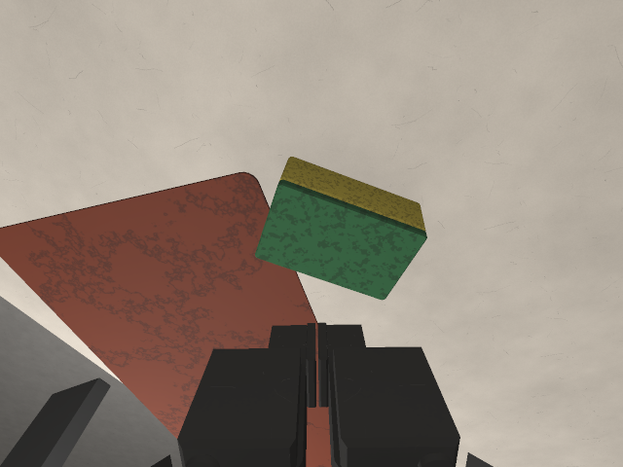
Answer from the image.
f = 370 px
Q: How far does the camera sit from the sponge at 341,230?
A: 227 mm.
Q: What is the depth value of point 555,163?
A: 228 mm.
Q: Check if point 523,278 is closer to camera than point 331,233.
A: No.
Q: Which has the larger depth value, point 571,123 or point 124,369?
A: Point 124,369.
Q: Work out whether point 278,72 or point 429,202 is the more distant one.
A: Point 429,202.
